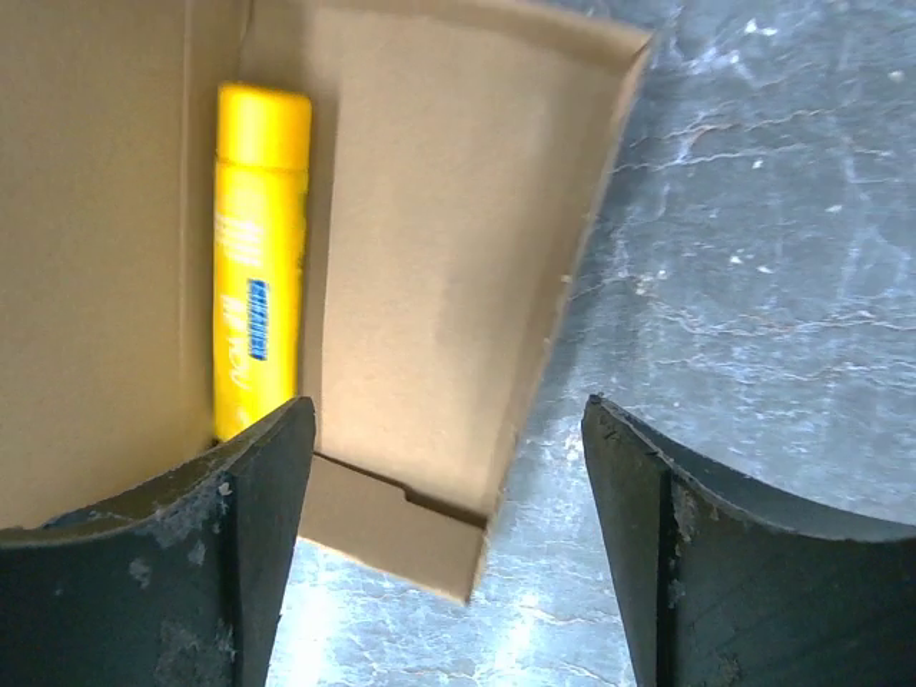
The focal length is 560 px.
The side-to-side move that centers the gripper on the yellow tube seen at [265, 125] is 0.06 meters to the left.
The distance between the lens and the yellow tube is 0.17 meters.
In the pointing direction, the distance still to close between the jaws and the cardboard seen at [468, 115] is 0.11 meters.
